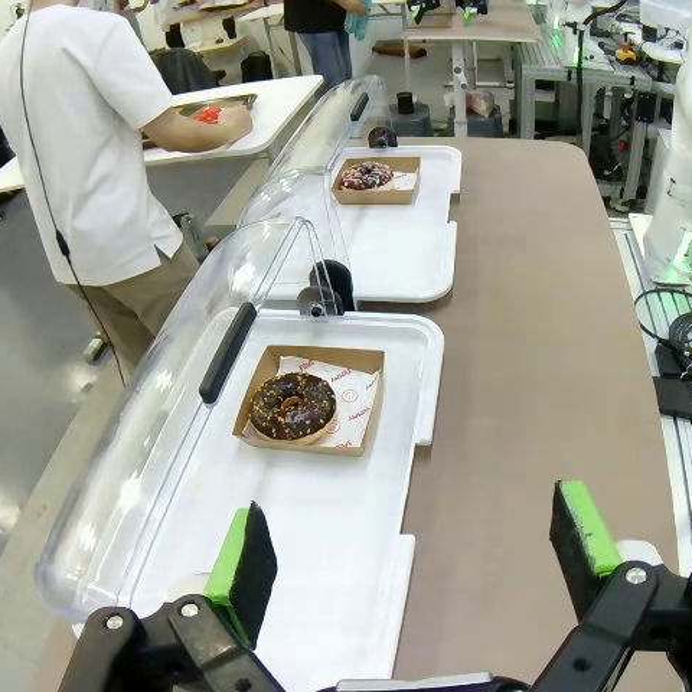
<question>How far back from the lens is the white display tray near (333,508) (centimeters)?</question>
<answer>approximately 48.0 centimeters</answer>
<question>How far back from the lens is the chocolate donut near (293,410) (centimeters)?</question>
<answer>approximately 54.5 centimeters</answer>
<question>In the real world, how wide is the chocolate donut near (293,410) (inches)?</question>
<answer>approximately 3.6 inches</answer>
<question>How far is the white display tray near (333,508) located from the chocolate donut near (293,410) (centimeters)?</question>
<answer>approximately 11.8 centimeters</answer>
